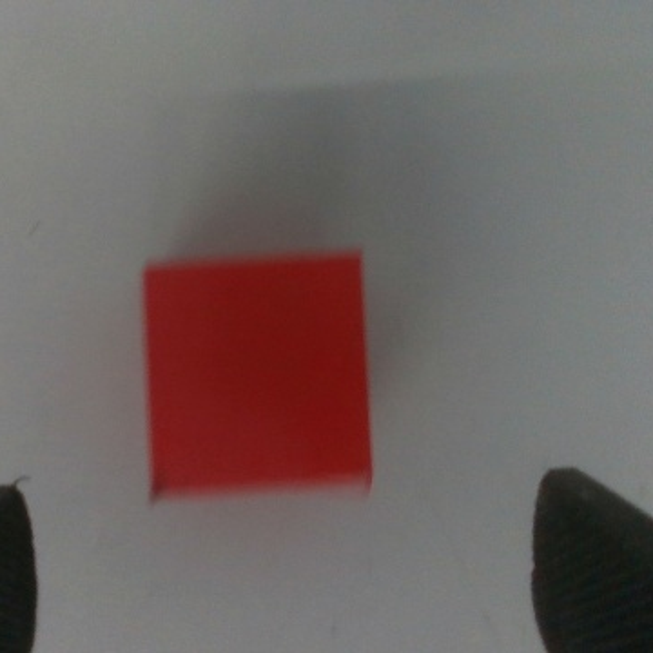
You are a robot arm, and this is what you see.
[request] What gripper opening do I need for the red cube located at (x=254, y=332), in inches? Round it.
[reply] 2 inches
